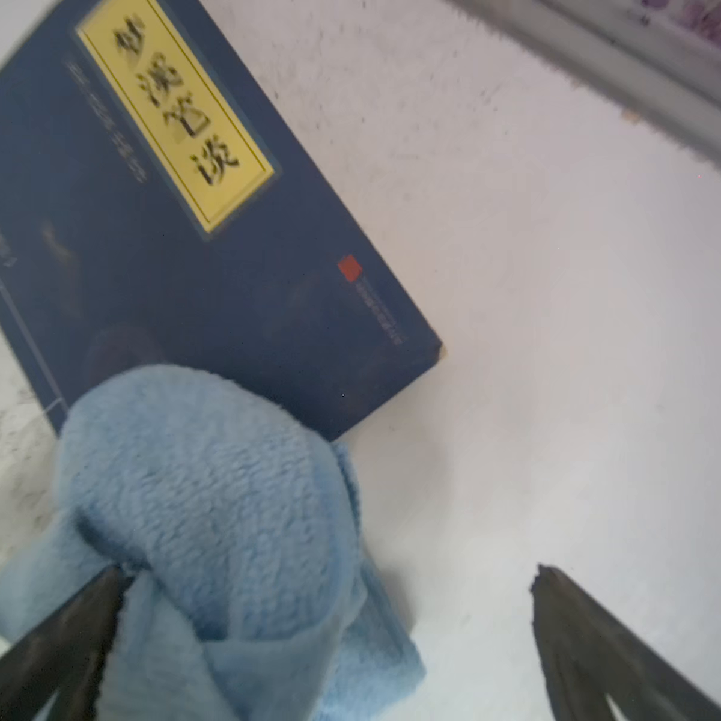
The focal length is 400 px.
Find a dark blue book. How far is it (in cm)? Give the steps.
Location: (179, 248)
Opposite edges: (14, 351), (301, 146)
Size in the image = √((301 − 14)² + (351 − 146)²) = 353 px
Real size ≈ 12.9 cm
Depth = focal length × real size / size in the image = 400 × 12.9 / 353 = 14.6 cm
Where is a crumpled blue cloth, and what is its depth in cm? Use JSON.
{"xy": [212, 498], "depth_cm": 9.9}
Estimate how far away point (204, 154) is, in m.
0.14
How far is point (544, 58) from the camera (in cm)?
13.7
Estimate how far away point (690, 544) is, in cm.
11.9
